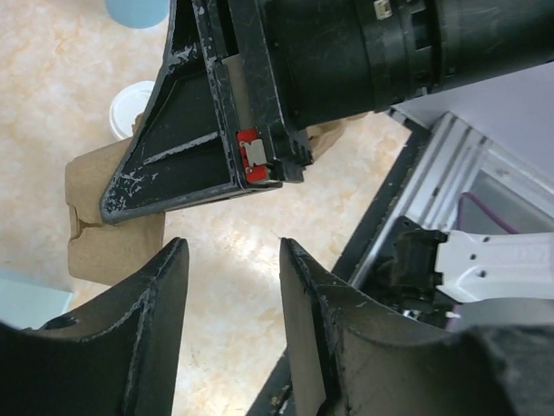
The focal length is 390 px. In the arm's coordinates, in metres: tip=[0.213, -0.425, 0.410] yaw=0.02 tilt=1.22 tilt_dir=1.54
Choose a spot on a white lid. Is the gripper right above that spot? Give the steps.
White lid: pixel (129, 103)
Going straight down, the gripper lands at: (194, 314)
Error right in the picture ≈ -0.090 m
Error up in the picture ≈ 0.231 m
Picture right, in the arm's axes = (cos(yaw), sin(yaw)) = (cos(0.02), sin(0.02)) = (1.000, 0.020)
Picture up, in the arm's axes = (-sin(yaw), cos(yaw)) = (-0.020, 1.000)
Move = error right × picture right + error up × picture up = -0.090 × (1.000, 0.020) + 0.231 × (-0.020, 1.000) = (-0.095, 0.229) m
Target = tip + move = (0.213, -0.425) + (-0.095, 0.229) = (0.118, -0.196) m
Distance to move = √((-0.095)² + 0.229²) = 0.248 m
Lined up (within 0.02 m)? 0.248 ≥ 0.02, so no
